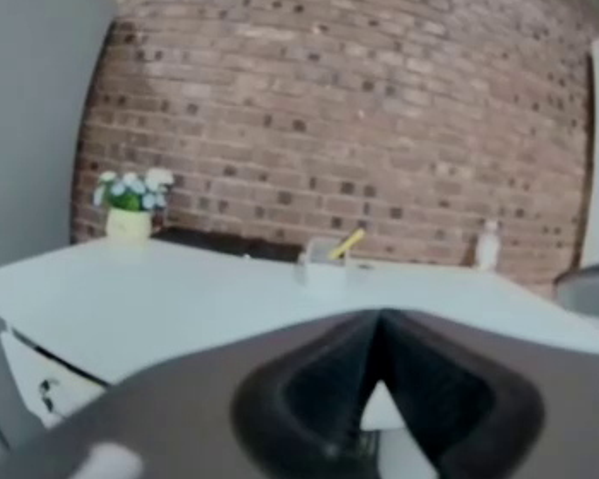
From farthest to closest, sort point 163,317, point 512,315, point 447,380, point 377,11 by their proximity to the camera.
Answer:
point 377,11
point 512,315
point 163,317
point 447,380

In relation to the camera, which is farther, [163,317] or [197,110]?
[197,110]

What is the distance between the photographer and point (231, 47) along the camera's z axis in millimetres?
714

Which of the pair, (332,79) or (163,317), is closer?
(163,317)

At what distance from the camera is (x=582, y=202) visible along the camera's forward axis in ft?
2.40

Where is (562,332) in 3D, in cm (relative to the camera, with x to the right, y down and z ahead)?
(51.1, 23.2, 35.9)

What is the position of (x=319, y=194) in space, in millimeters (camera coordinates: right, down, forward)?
(58, -140, 802)

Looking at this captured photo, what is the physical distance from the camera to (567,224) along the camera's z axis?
762 mm

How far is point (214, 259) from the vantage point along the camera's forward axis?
2.259 feet

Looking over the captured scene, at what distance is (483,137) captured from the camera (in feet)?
2.33

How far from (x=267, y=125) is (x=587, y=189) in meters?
1.44

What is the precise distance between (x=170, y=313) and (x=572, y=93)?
5.269 feet

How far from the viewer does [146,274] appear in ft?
1.76

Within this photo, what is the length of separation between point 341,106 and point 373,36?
28.4 cm

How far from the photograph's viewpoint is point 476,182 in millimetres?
752

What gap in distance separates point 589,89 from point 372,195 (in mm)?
1271

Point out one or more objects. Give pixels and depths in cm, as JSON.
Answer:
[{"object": "box", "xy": [324, 252], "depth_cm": 66.6}]

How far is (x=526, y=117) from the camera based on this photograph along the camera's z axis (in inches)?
26.45
